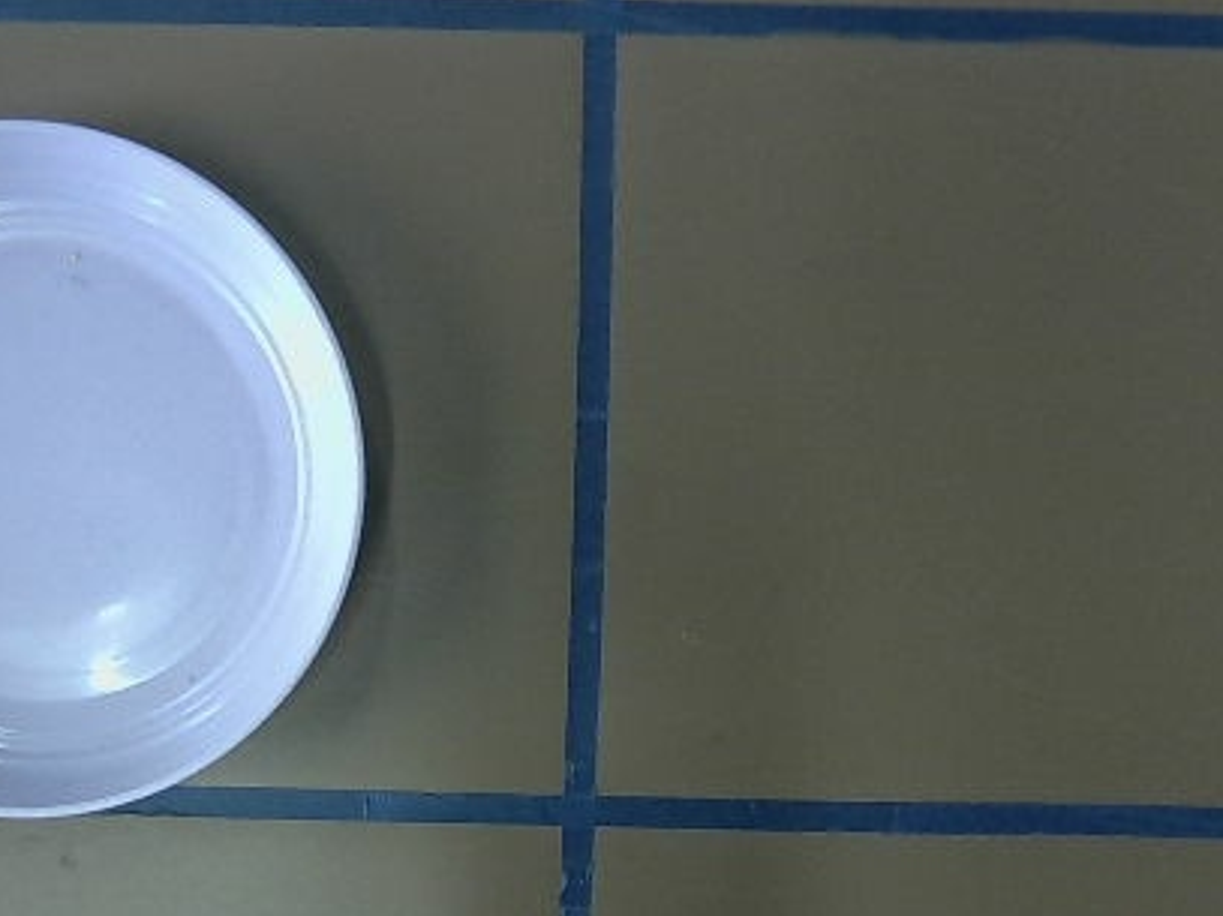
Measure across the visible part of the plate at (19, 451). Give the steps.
Actual size ≈ 19.8 cm
Edge pixels: (18, 121), (18, 815)
Apparent size = 815 − 121 = 694 px
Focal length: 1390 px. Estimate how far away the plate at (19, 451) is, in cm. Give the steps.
Distance = focal length × actual size ÷ apparent size = 1390 × 19.8 ÷ 694 = 39.7 cm
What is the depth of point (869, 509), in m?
0.425
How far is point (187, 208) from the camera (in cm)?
40.1
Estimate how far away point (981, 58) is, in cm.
41.5
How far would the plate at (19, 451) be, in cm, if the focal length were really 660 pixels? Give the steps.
Distance = focal length × actual size ÷ apparent size = 660 × 19.8 ÷ 694 = 18.8 cm
